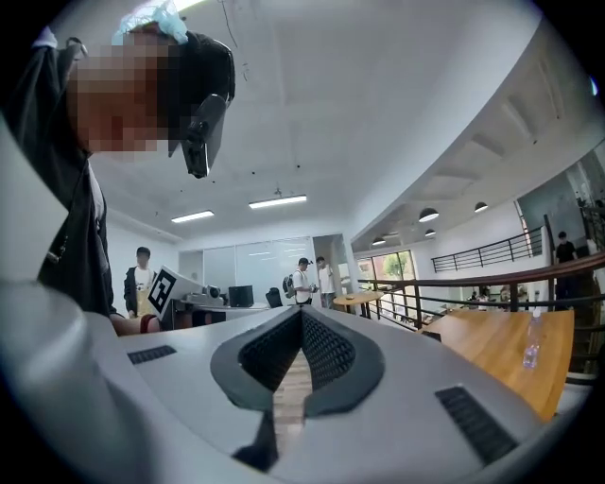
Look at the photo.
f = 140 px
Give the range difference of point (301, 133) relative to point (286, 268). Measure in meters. approx. -1.34m
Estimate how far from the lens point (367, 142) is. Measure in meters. approx. 2.18m
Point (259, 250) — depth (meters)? approx. 3.73m
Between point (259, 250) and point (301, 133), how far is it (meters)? approx. 2.90m
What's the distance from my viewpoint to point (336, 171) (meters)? approx. 3.29m
